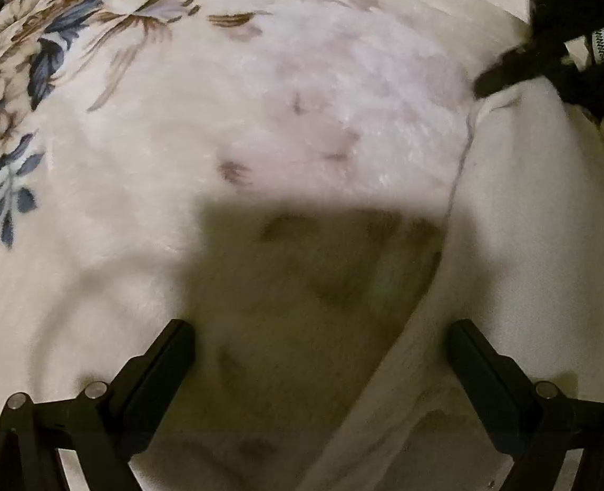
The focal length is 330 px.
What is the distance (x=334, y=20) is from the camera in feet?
0.462

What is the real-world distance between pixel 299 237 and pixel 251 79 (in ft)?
0.240

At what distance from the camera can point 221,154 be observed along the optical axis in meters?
0.113

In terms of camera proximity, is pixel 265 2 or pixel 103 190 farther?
pixel 265 2

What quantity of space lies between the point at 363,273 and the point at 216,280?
4.9 cm

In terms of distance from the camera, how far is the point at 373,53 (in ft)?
0.445

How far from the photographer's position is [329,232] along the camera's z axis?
0.363ft

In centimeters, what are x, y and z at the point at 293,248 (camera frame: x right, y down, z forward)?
(-0.3, 0.1, 10.9)

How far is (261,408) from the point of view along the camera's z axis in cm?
9.3

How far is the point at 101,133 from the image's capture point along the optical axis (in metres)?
0.113

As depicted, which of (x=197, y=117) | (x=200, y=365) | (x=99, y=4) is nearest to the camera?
(x=200, y=365)

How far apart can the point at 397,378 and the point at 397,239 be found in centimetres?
4.9

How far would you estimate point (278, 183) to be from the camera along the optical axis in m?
0.111

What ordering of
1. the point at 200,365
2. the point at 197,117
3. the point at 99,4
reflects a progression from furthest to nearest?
the point at 99,4 > the point at 197,117 > the point at 200,365

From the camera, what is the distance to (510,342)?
9.6cm

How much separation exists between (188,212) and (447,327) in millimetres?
98

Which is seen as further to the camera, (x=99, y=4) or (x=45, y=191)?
(x=99, y=4)

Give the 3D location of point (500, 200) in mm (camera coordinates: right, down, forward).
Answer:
(81, -18, 112)

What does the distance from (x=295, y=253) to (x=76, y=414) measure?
8.4 centimetres

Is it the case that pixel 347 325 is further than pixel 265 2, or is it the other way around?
pixel 265 2

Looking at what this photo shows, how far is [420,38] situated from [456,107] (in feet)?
0.175

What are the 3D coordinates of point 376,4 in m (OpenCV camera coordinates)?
(0.043, -0.145, 0.149)

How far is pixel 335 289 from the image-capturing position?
10.6cm
